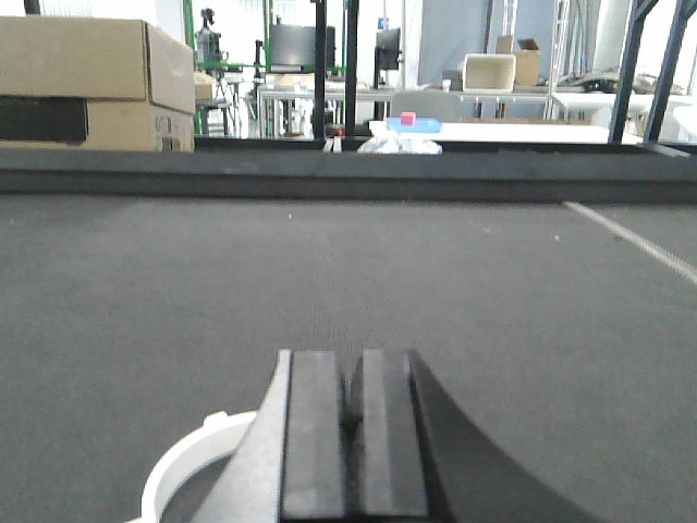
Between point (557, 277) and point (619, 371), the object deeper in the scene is point (557, 277).
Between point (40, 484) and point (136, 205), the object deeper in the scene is point (136, 205).
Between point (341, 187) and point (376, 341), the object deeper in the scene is point (341, 187).
